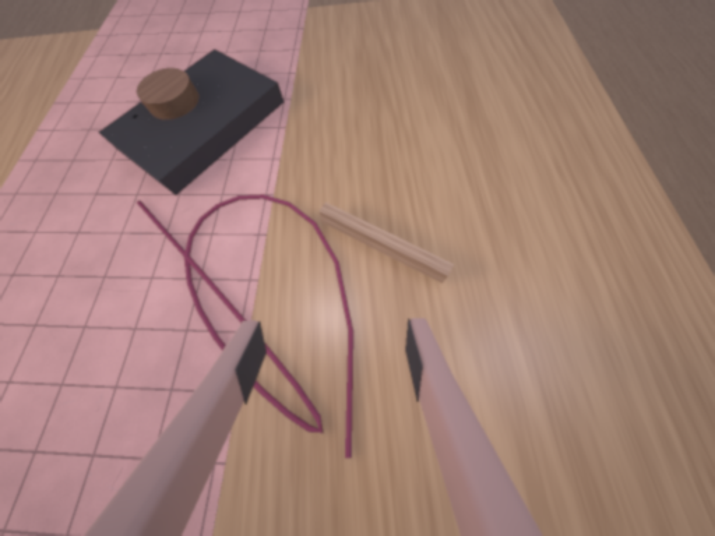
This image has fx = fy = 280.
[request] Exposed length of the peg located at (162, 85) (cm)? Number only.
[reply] 1.5
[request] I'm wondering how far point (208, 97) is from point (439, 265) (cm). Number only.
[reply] 24.9
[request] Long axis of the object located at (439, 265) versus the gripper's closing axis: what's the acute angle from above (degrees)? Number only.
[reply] 32
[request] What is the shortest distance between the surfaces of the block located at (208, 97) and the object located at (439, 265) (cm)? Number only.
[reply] 11.6
